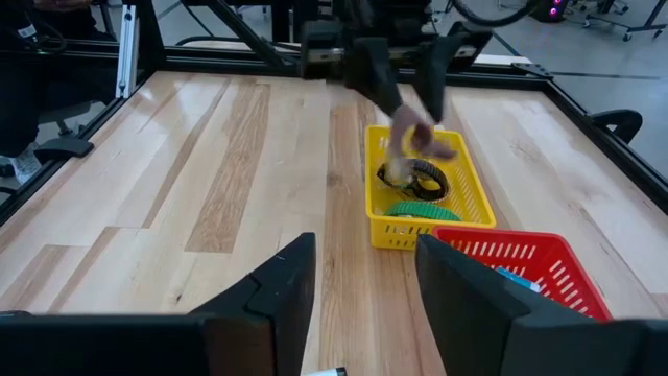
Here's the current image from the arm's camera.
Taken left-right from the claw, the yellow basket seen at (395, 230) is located 4 centimetres to the right.
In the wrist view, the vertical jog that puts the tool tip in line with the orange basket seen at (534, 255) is 10 centimetres down.
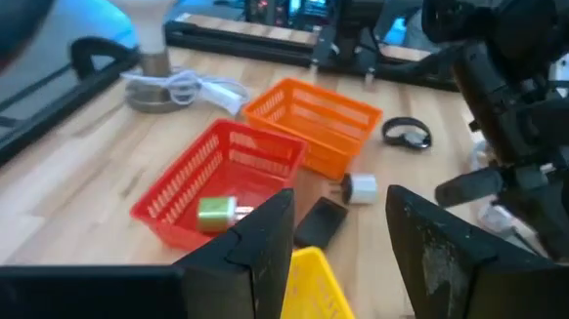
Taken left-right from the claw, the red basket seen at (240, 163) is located 10 centimetres to the left.
